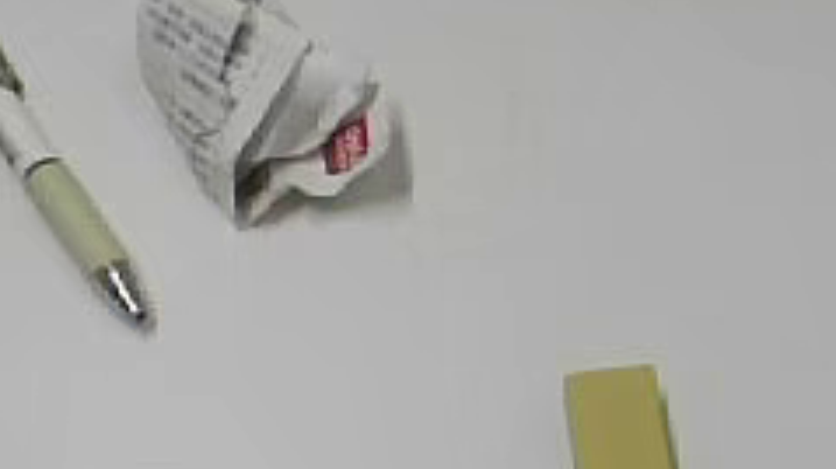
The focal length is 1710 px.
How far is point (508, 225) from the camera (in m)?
0.43
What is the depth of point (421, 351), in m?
0.41
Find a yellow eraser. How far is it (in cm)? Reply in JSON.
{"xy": [613, 404], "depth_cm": 38.4}
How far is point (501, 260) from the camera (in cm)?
42.2
